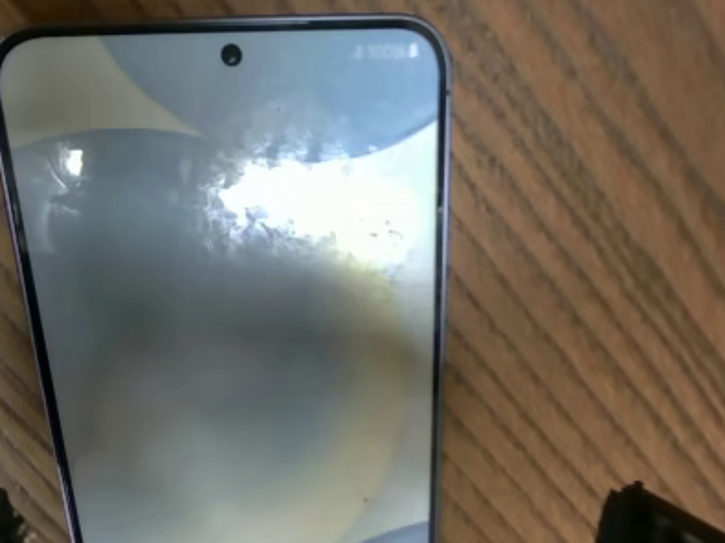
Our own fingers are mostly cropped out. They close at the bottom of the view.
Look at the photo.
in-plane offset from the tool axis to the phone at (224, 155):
Left: 1.2 centimetres; up: 5.1 centimetres.
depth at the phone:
10.7 centimetres.
